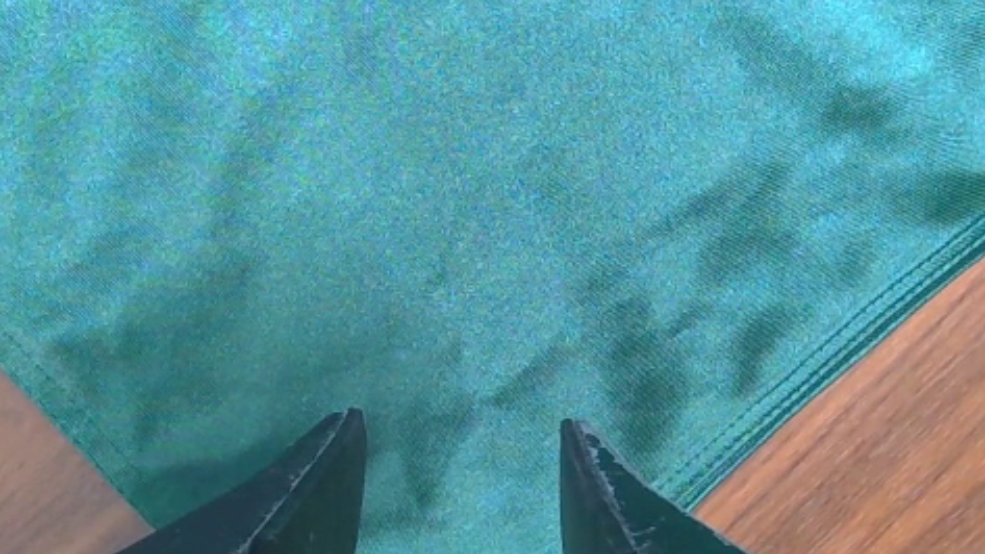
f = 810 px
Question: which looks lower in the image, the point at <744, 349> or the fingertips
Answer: the fingertips

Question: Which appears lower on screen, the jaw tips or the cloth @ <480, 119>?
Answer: the jaw tips

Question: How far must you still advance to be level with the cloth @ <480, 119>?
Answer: about 7.7 cm

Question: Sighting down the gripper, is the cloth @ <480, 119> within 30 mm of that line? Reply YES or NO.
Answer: YES

